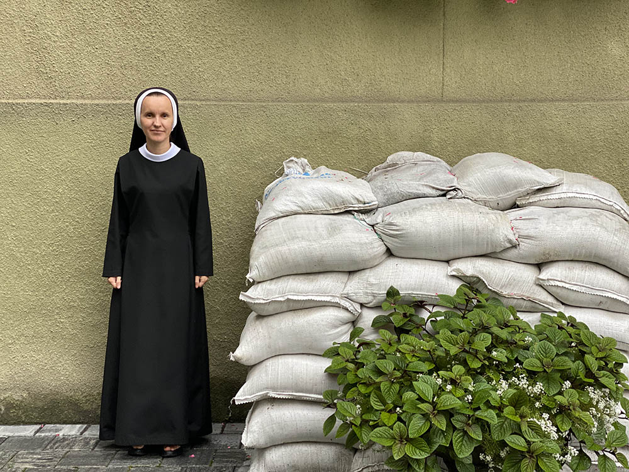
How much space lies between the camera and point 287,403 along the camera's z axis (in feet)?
9.80

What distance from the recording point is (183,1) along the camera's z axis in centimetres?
383

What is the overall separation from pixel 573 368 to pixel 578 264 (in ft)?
2.21

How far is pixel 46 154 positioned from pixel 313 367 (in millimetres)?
2181

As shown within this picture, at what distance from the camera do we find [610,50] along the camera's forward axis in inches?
151

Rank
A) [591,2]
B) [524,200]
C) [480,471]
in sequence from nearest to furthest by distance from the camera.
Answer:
[480,471]
[524,200]
[591,2]

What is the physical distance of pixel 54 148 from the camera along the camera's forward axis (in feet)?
12.8

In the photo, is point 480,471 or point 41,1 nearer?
point 480,471

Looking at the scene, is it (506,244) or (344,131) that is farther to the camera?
(344,131)

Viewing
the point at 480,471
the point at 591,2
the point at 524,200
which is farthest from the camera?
the point at 591,2

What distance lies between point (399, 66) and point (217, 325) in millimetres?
1929

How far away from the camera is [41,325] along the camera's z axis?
402 cm

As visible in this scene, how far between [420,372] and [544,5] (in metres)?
2.49

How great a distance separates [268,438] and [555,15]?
9.46ft

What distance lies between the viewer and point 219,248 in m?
3.99

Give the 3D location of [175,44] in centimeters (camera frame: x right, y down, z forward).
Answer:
(-83, -114, 386)

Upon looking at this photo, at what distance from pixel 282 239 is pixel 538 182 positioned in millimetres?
1262

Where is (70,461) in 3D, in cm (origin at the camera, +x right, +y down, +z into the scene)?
(-128, 118, 339)

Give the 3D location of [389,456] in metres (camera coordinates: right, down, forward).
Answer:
(0.30, 0.88, 2.57)

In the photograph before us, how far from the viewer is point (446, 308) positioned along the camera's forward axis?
2.95 m

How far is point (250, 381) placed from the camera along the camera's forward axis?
3021 millimetres

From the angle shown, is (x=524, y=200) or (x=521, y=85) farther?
(x=521, y=85)

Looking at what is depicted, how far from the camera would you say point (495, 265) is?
295cm
